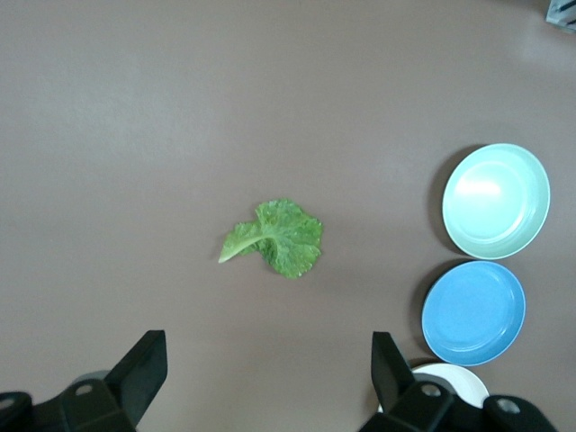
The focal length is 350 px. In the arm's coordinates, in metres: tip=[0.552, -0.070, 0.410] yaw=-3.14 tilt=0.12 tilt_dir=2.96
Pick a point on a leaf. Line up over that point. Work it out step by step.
Leaf: at (284, 234)
Going straight down, the gripper lands at: (254, 231)
Gap right in the image ≈ 0.048 m
Gap up in the image ≈ -0.006 m
Image right, in the arm's axes = (cos(yaw), sin(yaw)) = (cos(-3.14), sin(-3.14)) = (-1.000, -0.002)
Image up, in the arm's axes = (-sin(yaw), cos(yaw)) = (0.002, -1.000)
Move = gap right × image right + gap up × image up = 0.048 × (-1.000, -0.002) + (-0.006) × (0.002, -1.000) = (-0.048, 0.006) m
Target = tip + move = (0.552, -0.070) + (-0.048, 0.006) = (0.504, -0.064) m
Distance to move = √((-0.048)² + 0.006²) = 0.048 m
Lined up to begin with (within 0.02 m)? 0.048 ≥ 0.02, so no
